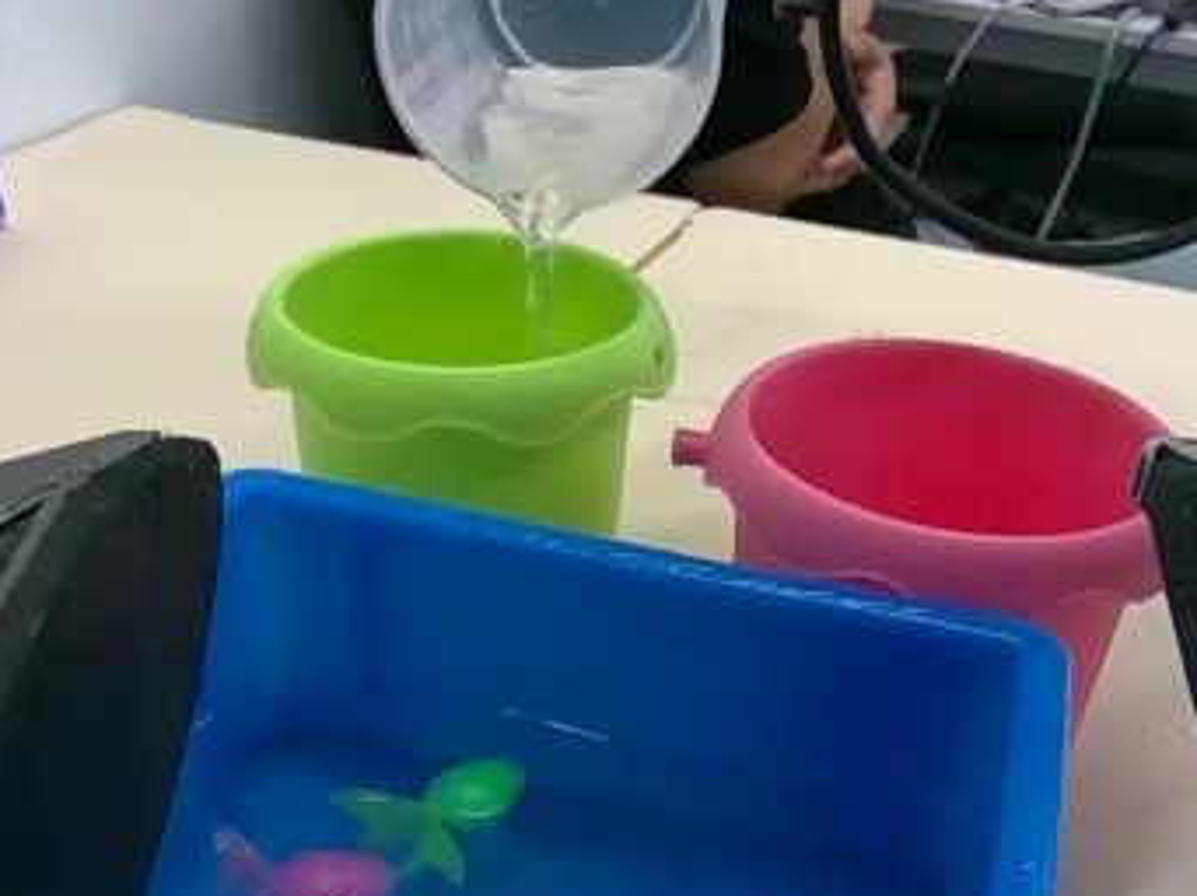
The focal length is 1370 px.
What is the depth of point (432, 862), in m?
0.287
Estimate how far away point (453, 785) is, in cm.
30.3
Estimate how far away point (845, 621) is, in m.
0.273
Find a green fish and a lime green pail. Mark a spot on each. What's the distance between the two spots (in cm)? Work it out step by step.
Green fish: pixel (474, 796), depth ≈ 30.0 cm
Lime green pail: pixel (411, 306), depth ≈ 39.8 cm
Difference across the image ≈ 12.7 cm
Depth difference = 39.8 − 30.0 = 9.8 cm
Distance = √(difference across the image² + depth difference²) = √(12.7² + 9.8²) = 16.0 cm
